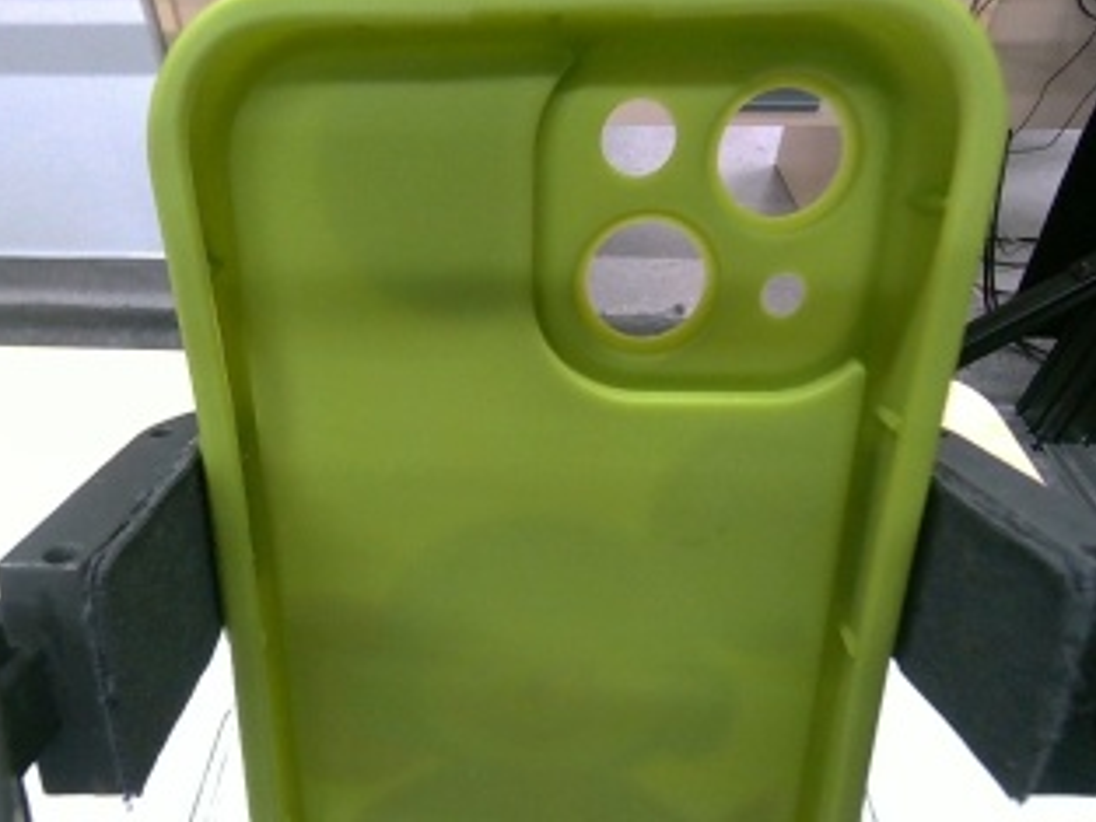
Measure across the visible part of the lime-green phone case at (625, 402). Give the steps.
Physical size ≈ 7.3 cm
Endpoints: (197, 402), (943, 402)
Apparent size = 943 − 197 = 746 px
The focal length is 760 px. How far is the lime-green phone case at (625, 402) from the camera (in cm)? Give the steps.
Distance from the camera = focal length × physical size ÷ apparent size = 760 × 7.3 ÷ 746 = 7.4 cm
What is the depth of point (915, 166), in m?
0.068
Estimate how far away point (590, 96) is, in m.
0.070
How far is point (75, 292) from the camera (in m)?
1.475
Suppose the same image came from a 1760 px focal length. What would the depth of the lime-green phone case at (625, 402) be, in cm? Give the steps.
Distance from the camera = focal length × physical size ÷ apparent size = 1760 × 7.3 ÷ 746 = 17.2 cm
